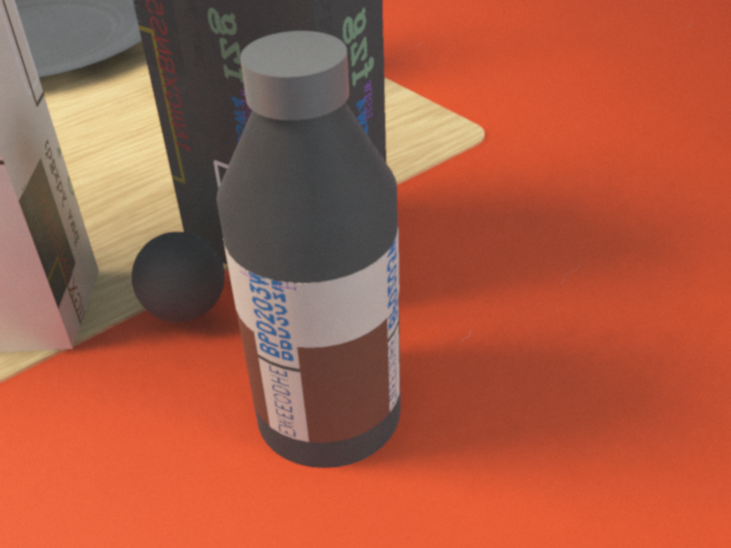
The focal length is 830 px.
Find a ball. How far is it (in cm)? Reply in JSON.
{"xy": [177, 276], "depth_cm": 34.3}
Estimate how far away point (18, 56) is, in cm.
31.6
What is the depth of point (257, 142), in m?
0.239
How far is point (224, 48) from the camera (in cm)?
31.6
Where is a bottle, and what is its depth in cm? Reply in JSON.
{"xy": [312, 257], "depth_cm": 24.4}
